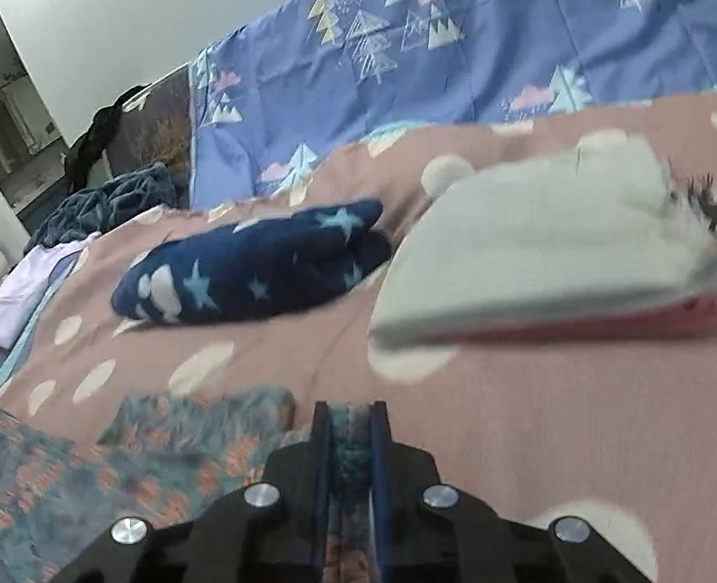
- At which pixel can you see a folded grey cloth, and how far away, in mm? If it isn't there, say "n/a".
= (542, 251), 251 mm
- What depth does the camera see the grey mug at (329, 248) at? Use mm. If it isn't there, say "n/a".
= n/a
